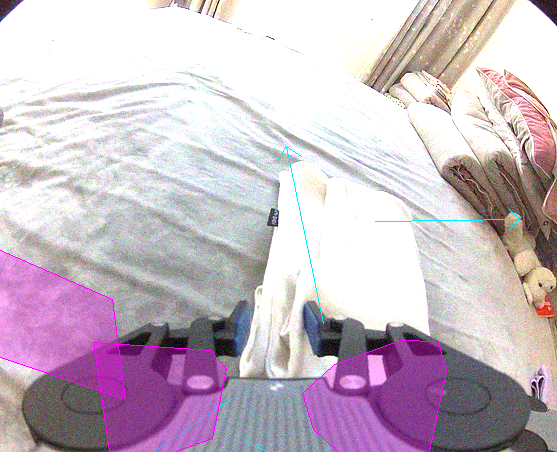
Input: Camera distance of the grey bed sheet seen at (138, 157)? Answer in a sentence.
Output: Along the camera's viewing axis, the grey bed sheet seen at (138, 157) is 232 millimetres out.
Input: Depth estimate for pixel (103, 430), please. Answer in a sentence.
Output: Pixel (103, 430) appears at a camera distance of 36 millimetres.
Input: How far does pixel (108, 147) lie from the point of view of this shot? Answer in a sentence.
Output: The distance from the camera to pixel (108, 147) comes out to 223 millimetres.
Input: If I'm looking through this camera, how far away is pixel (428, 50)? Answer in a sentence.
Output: In camera coordinates, pixel (428, 50) has a depth of 1500 millimetres.
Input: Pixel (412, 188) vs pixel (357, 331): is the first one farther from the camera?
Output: yes
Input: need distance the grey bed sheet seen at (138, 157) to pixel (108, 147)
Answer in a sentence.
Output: The Euclidean distance from the grey bed sheet seen at (138, 157) to pixel (108, 147) measures 42 millimetres.
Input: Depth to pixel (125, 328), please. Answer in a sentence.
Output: The depth of pixel (125, 328) is 141 millimetres.
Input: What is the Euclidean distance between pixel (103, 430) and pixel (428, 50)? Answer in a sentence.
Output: The straight-line distance between pixel (103, 430) and pixel (428, 50) is 2662 millimetres.
